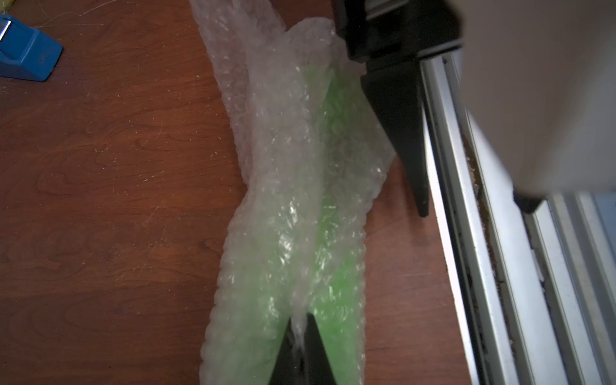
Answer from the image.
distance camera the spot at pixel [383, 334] 0.163 meters
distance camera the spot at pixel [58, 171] 0.231 meters
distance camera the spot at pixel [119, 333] 0.188 meters
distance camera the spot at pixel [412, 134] 0.105 meters
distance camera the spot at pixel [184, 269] 0.191 meters
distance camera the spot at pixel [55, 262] 0.210 meters
